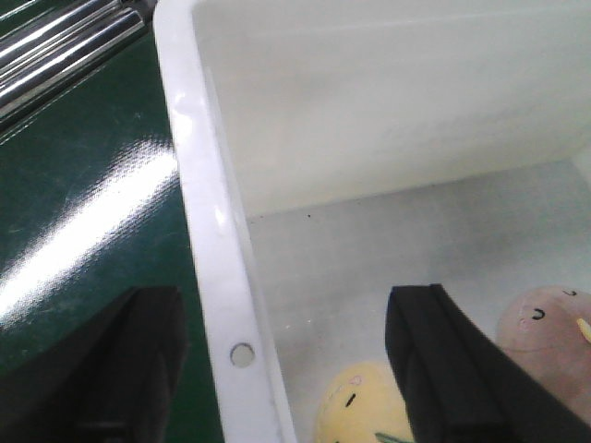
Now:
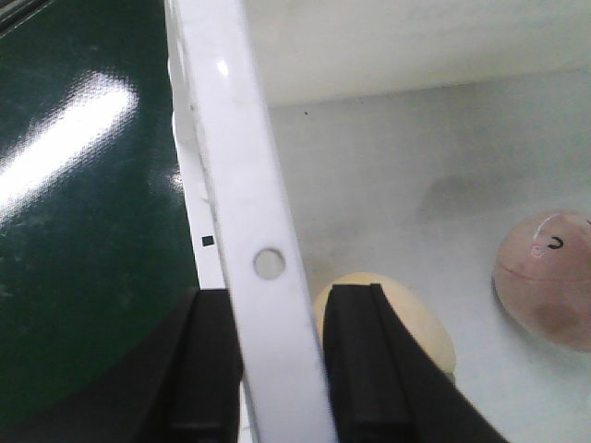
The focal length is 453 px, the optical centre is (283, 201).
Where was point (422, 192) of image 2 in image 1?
[445, 280]
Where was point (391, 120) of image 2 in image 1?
[409, 213]
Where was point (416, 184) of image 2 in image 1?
[438, 272]
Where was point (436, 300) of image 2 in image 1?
hidden
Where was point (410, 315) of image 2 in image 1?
hidden
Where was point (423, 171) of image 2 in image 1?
[444, 259]
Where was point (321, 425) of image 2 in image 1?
out of view
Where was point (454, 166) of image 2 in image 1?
[474, 254]
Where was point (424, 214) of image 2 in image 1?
hidden
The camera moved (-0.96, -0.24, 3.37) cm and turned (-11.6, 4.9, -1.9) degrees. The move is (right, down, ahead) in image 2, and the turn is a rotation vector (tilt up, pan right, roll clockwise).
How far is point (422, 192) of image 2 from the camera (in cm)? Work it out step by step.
Same point in image 1: (445, 280)
Lens distortion: small
With the camera's turn undone = (445, 280) rotated by (11.6, -4.9, 1.9) degrees = (399, 191)
Disparity in x = 399 − 422 = -23 px
Pixels from centre = 399 − 283 = 116 px
Depth = (focal length × move right − pixels from centre × move ahead) / disparity = (453 × (-0.96) − 116 × 3.37) / (-23) = (-434.88 − 390.92) / (-23) = -825.8 / (-23) = 35.9 cm
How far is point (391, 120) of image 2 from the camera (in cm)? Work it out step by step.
Same point in image 1: (409, 213)
Lens distortion: small
With the camera's turn undone = (409, 213) rotated by (11.6, -4.9, 1.9) degrees = (371, 125)
Disparity in x = 371 − 391 = -20 px
Pixels from centre = 371 − 283 = 88 px
Depth = (focal length × move right − pixels from centre × move ahead) / disparity = (453 × (-0.96) − 88 × 3.37) / (-20) = (-434.88 − 296.56) / (-20) = -731.44 / (-20) = 36.6 cm
